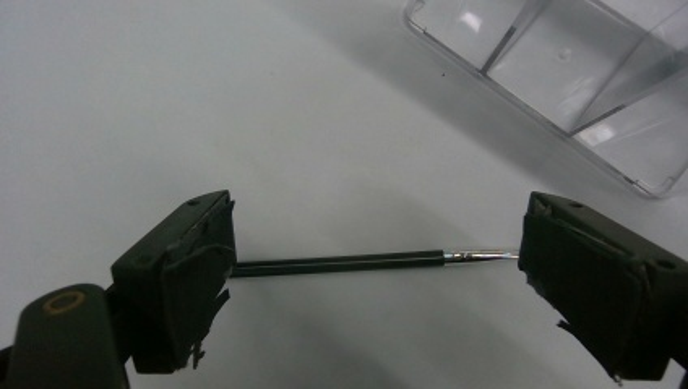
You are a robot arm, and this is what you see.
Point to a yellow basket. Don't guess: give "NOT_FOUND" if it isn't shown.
NOT_FOUND
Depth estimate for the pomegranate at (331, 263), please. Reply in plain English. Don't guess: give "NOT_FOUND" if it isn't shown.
NOT_FOUND
